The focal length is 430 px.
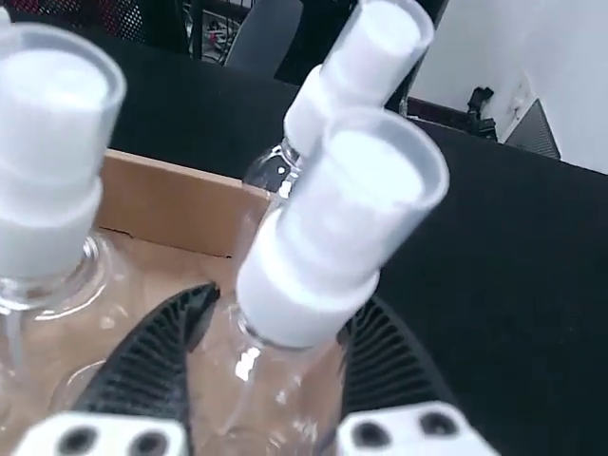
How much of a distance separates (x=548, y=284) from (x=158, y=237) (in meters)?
0.223

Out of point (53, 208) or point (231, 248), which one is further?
point (231, 248)

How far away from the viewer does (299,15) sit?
66.0cm

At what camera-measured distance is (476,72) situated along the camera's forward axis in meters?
1.671

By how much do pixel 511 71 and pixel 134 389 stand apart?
177.9 cm

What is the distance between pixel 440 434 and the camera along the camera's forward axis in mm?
77

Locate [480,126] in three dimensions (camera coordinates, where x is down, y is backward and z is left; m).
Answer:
(-0.353, -1.577, -0.662)

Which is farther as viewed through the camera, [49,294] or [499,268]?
[499,268]

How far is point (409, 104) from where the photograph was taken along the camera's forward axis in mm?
1794

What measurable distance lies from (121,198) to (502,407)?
210 millimetres

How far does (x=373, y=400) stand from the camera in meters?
0.088

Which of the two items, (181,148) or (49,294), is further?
(181,148)

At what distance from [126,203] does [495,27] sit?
5.600 feet

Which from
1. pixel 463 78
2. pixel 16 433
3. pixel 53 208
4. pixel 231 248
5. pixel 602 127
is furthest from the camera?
pixel 463 78

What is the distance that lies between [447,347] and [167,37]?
35.7 centimetres

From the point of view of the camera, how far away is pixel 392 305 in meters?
0.228

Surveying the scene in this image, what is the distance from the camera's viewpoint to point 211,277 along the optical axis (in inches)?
8.80

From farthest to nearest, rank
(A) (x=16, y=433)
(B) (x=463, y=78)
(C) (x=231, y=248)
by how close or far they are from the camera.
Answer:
(B) (x=463, y=78) > (C) (x=231, y=248) > (A) (x=16, y=433)

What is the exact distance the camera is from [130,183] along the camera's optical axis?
211 millimetres

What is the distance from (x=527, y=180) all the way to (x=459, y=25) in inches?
60.98

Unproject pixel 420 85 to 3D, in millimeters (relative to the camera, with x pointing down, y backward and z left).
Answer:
(-576, -1798, -507)

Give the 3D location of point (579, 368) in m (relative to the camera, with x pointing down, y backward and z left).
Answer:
(0.074, -0.220, -0.143)

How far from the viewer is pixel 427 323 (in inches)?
8.83
